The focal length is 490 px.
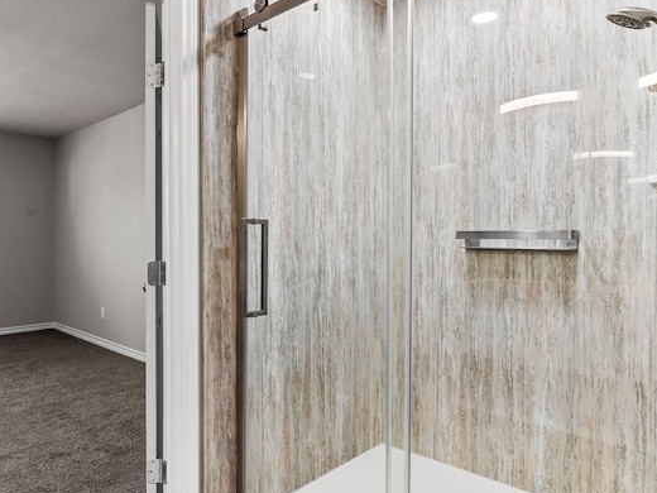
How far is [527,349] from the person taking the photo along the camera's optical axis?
169cm

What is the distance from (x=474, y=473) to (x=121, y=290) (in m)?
4.19

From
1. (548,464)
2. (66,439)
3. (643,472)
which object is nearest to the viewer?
(643,472)

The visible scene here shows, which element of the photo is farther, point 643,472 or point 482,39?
point 482,39

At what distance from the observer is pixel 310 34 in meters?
1.79

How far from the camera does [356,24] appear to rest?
1.68m

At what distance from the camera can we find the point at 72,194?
19.4 ft

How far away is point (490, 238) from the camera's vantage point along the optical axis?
1.75 meters

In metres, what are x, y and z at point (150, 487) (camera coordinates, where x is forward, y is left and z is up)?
(1.84, 0.67, -0.90)

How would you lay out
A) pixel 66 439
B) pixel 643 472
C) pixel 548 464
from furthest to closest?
pixel 66 439 > pixel 548 464 > pixel 643 472

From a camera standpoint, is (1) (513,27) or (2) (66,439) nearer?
(1) (513,27)

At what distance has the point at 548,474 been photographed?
1.67 metres

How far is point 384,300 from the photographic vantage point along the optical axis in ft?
5.42

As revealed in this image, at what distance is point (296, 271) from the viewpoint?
6.17ft

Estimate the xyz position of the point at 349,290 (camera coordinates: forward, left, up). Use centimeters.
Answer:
(176, -8, -16)

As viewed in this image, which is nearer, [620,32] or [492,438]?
[620,32]

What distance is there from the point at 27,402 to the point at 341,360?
2.92m

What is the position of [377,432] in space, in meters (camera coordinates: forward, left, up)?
(1.69, -0.17, -0.65)

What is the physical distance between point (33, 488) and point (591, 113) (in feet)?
9.42

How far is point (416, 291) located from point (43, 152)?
20.1 feet

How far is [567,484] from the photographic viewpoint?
1635 mm

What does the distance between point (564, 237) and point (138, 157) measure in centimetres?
429

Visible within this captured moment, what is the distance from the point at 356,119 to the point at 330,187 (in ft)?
0.85
